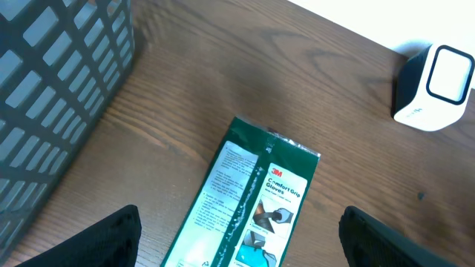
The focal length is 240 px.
The lateral and vertical move bringing the gripper in line with the packet at (236,229) is 3 mm left and 170 mm down.
Moving straight along its axis, the tool tip reaches the level of the packet at (236,229) after 149 mm.
